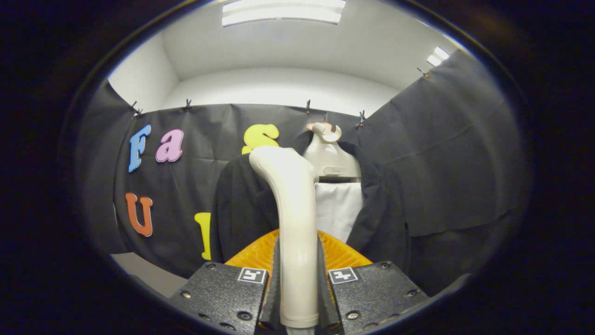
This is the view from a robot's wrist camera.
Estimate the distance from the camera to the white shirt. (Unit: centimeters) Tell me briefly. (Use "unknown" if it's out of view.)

21.6 cm or so.

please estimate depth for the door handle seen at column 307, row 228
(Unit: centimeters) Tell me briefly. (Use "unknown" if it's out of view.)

unknown

